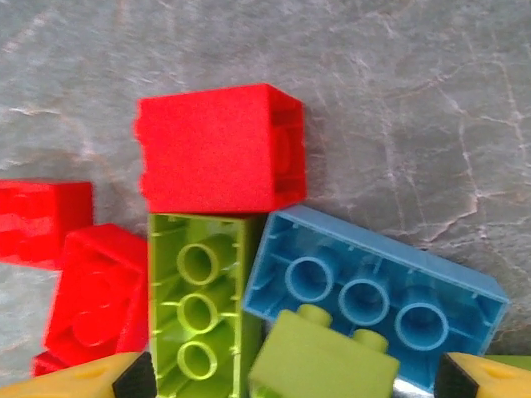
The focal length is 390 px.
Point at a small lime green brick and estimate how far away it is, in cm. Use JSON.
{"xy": [324, 377], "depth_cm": 9.0}
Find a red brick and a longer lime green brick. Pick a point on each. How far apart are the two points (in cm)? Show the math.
Red brick: pixel (218, 147), depth ~ 10.1 cm
Longer lime green brick: pixel (198, 312), depth ~ 12.5 cm
Gap in the image plane ~ 4.9 cm
Depth gap = 12.5 - 10.1 = 2.4 cm
Distance = sqrt(gap in the image plane**2 + depth gap**2) = sqrt(4.9**2 + 2.4**2) = 5.5 cm
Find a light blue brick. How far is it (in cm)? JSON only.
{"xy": [369, 297], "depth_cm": 11.1}
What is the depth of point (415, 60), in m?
0.113
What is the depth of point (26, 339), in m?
0.177
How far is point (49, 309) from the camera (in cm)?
17.0
